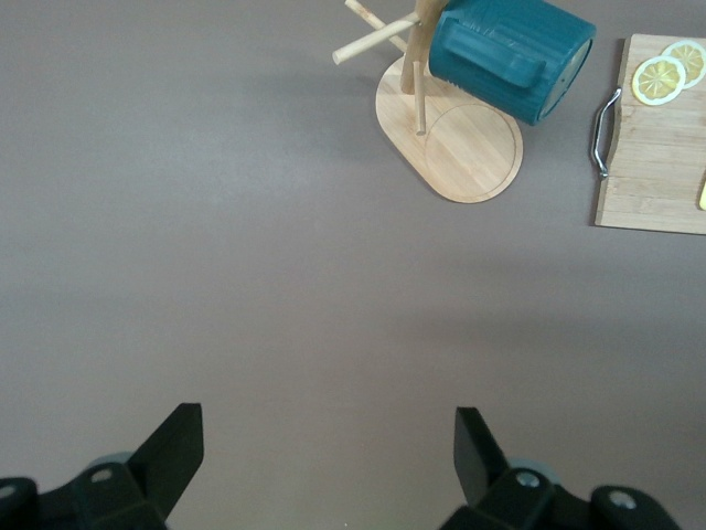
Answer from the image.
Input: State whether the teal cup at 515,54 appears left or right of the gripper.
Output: right
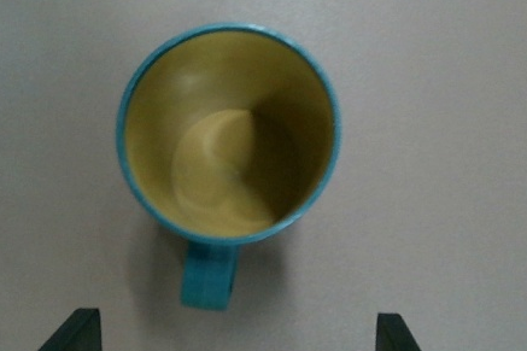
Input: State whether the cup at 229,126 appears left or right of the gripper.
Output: left
